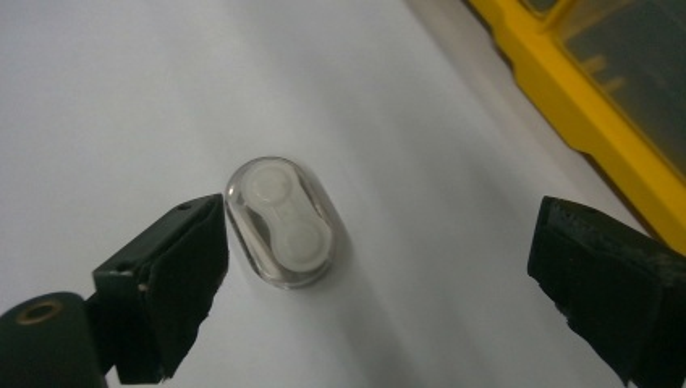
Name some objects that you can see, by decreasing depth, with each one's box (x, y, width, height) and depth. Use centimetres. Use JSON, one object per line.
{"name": "yellow plastic organizer box", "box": [468, 0, 218, 254], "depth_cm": 16.6}
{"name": "clear plastic oval case", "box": [225, 157, 112, 131], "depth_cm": 16.2}

